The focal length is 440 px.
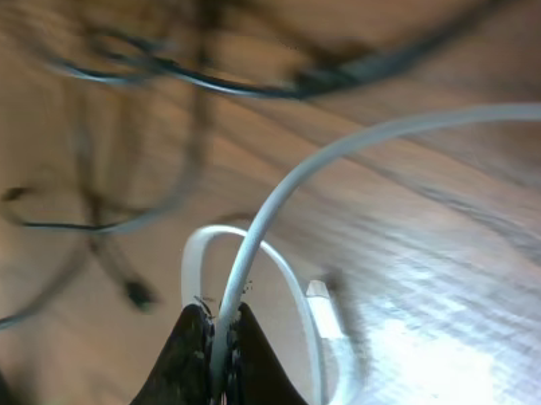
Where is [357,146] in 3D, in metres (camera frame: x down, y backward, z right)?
(-0.020, -0.164, 0.031)

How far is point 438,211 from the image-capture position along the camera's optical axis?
0.151 meters

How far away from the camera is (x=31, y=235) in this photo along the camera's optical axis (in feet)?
1.237

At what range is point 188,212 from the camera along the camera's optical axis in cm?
23.0

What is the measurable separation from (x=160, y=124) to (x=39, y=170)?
0.175 m

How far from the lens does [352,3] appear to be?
6.15 inches

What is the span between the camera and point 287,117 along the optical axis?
0.181 metres

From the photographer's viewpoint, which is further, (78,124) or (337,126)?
(78,124)

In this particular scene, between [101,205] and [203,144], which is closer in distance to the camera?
[203,144]

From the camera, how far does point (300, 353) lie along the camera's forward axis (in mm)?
198

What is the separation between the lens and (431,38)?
0.143 m

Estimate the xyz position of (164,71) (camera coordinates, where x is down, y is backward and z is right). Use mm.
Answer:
(-70, -224, -56)

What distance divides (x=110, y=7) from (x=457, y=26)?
0.196 metres

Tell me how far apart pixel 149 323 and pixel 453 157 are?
206mm

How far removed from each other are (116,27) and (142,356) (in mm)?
210

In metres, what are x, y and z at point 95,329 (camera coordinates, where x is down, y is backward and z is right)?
(0.098, -0.322, -0.134)

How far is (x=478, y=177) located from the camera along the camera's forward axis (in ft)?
0.466

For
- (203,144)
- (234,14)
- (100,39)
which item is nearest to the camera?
(234,14)

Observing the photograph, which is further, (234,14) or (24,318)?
(24,318)

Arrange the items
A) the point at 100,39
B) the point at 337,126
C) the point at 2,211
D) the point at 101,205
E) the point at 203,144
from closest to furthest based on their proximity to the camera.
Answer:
the point at 337,126
the point at 203,144
the point at 100,39
the point at 101,205
the point at 2,211

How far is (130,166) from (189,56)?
0.272 feet

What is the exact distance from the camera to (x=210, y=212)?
0.220 meters

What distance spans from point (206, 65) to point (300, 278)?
108 millimetres
